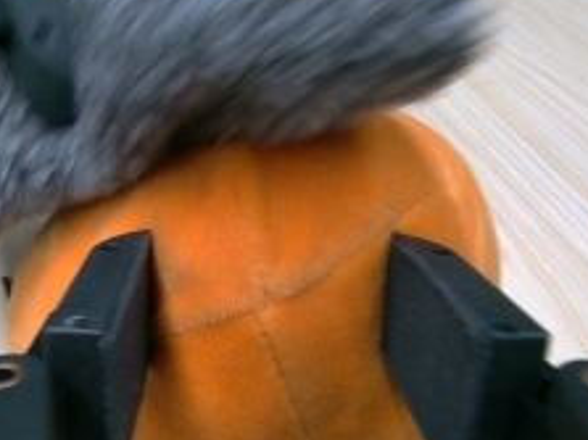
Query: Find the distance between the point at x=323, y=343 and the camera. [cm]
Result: 9
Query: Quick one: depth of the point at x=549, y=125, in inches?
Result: 13
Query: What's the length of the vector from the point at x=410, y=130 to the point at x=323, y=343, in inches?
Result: 2
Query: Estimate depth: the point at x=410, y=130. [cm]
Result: 11
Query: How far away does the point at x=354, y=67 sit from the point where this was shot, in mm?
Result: 99
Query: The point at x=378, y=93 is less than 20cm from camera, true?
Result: yep
